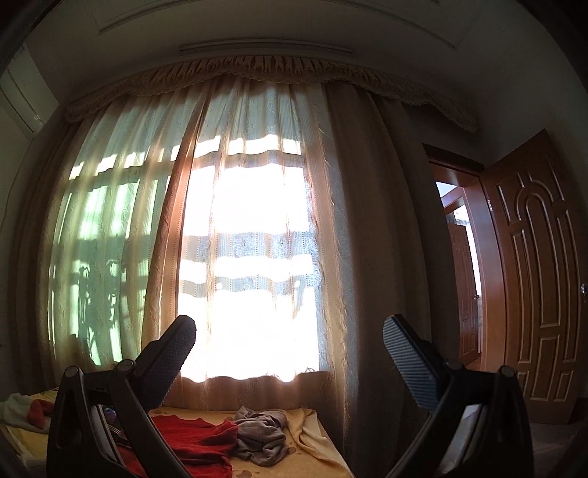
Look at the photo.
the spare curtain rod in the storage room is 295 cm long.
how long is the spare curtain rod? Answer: the spare curtain rod is 295 cm long.
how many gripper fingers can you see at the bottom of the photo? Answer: two fingers
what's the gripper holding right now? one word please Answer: nothing
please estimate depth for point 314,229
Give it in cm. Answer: 88.8 centimetres
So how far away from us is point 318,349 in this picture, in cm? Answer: 81.3 centimetres
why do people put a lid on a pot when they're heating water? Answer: a lid traps the heat so the water boils faster.
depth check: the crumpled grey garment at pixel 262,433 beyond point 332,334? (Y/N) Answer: N
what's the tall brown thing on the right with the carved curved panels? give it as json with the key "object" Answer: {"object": "door"}
